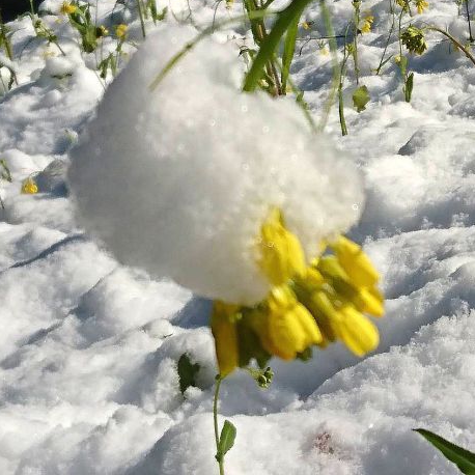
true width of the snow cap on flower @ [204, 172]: 0.054 m.
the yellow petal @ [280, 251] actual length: 0.017 m.
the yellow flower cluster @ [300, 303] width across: 0.043 m.
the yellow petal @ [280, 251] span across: 0.010 m.
